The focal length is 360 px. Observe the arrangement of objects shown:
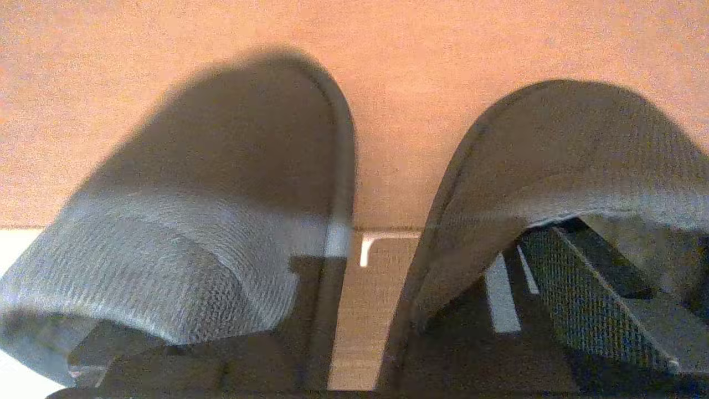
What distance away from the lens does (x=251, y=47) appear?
23.0 centimetres
